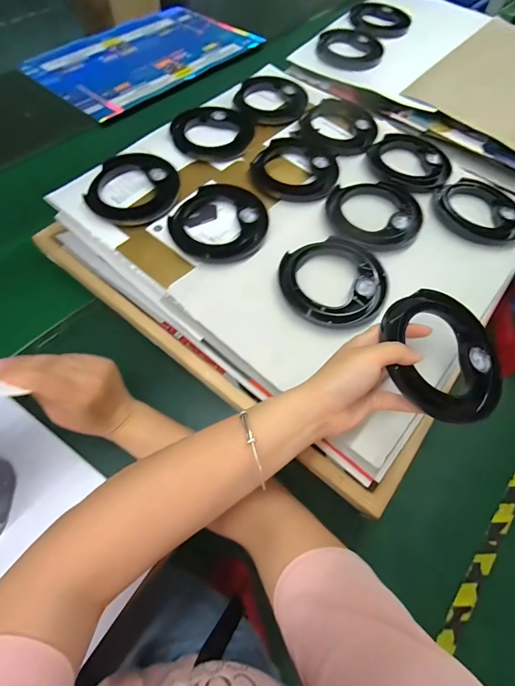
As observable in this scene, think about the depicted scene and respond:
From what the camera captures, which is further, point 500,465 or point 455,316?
point 500,465

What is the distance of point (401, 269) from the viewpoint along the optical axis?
0.43m

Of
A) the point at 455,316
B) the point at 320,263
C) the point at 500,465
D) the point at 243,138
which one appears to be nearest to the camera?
the point at 455,316

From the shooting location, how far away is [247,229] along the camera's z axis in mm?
450

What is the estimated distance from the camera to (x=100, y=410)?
0.34 metres

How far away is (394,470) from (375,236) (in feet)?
0.97

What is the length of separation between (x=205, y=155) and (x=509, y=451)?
52.90 inches

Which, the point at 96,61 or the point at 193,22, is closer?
the point at 96,61

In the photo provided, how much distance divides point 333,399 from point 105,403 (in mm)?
232

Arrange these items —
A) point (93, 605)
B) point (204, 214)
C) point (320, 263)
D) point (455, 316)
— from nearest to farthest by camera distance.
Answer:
point (93, 605) < point (455, 316) < point (320, 263) < point (204, 214)

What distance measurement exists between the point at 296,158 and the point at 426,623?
1230 mm

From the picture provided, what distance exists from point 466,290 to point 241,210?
30.9 cm

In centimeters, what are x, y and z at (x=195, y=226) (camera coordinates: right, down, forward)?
(-8.5, -16.1, 46.3)

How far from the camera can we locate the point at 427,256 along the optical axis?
0.45m

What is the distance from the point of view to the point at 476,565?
102.4 cm

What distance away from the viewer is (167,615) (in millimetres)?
460

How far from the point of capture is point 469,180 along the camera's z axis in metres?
0.52

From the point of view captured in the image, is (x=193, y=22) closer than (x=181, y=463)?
No

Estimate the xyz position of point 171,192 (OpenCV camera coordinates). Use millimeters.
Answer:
(-122, -214, 478)

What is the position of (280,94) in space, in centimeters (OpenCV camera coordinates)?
(4.1, -44.8, 60.7)

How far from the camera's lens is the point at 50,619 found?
0.19m

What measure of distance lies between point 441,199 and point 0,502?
677 mm

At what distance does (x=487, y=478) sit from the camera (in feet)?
3.74
